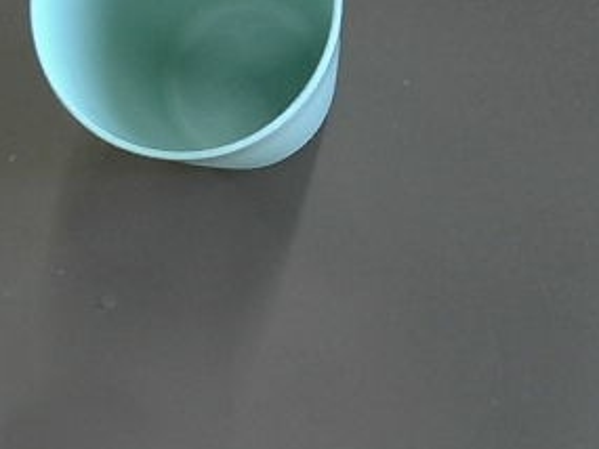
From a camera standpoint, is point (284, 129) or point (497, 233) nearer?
point (284, 129)

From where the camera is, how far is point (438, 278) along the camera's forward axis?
0.30 metres

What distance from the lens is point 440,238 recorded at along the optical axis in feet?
0.99

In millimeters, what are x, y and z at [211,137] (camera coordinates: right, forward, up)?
(-28, 314, 28)

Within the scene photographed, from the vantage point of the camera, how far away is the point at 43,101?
325 millimetres

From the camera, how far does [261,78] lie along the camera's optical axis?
1.031ft

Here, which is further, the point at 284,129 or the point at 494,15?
the point at 494,15

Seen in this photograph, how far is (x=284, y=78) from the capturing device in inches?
12.31

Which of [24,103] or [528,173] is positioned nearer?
[528,173]

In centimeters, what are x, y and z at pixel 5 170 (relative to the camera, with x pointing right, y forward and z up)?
(-9.9, 32.4, 1.8)

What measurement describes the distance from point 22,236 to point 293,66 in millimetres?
105

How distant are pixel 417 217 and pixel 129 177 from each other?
0.309ft

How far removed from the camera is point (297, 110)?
23.6cm

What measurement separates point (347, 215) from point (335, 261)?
1.5 centimetres

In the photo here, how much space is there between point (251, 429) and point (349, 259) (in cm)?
6.2

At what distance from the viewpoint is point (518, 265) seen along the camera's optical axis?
0.975 ft

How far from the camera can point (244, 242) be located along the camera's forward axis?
0.31 meters

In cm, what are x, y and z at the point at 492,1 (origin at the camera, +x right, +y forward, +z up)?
(5.9, 30.7, 6.8)

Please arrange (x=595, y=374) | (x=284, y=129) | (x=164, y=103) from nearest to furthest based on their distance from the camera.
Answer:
(x=284, y=129) < (x=595, y=374) < (x=164, y=103)

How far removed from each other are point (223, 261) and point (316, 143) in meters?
0.05

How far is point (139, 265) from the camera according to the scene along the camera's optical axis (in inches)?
12.36

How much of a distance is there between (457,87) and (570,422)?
0.353 feet

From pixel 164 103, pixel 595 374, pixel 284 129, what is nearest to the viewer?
pixel 284 129
